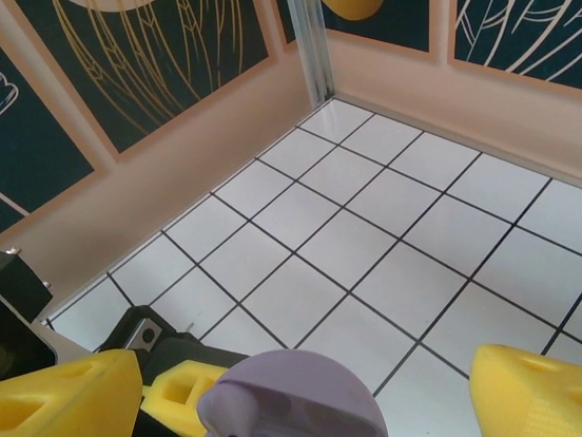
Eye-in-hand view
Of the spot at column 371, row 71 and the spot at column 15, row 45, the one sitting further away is the spot at column 371, row 71.
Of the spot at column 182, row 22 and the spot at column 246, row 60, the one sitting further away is the spot at column 246, row 60.
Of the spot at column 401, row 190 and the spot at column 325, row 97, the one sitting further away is the spot at column 325, row 97.
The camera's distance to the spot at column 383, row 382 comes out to 429 millimetres.
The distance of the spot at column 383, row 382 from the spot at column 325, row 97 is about 583 millimetres.
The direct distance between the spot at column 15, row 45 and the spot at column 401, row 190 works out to 521 millimetres.
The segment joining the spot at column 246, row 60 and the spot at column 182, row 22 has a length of 130 millimetres.
